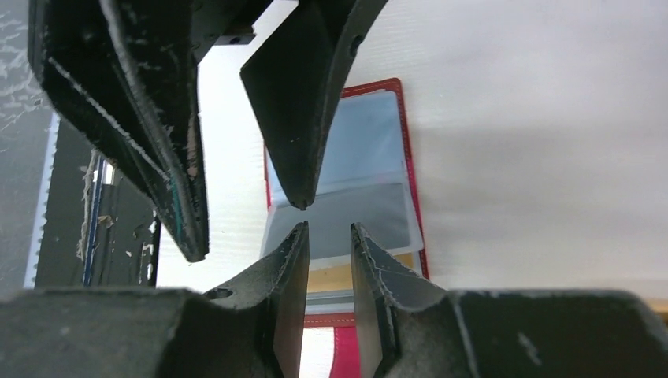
Question: Which one's further back, the spot at pixel (x=70, y=183) or the spot at pixel (x=212, y=226)?
Answer: The spot at pixel (x=70, y=183)

Question: What distance separates the spot at pixel (x=266, y=298) from the camera?
Answer: 7.0 centimeters

Question: Quick one: depth of the spot at pixel (x=520, y=42)?
Answer: 22.0 centimeters

Question: What depth does the camera see the spot at pixel (x=349, y=43) at?
Answer: 13.2 centimeters

Question: Work out how far the spot at pixel (x=62, y=240) is from the camera's viewpoint.
Answer: 28.4 centimeters

Question: What's the distance from my viewpoint to the spot at pixel (x=85, y=242)?
Answer: 27.8 centimeters

Question: Between the spot at pixel (x=520, y=42) and the spot at pixel (x=349, y=43), how far is it?
Answer: 15.1 centimeters

Question: Based on this photo, what's the distance between the spot at pixel (x=266, y=298) and the spot at pixel (x=212, y=226)?
Answer: 20.0 centimeters

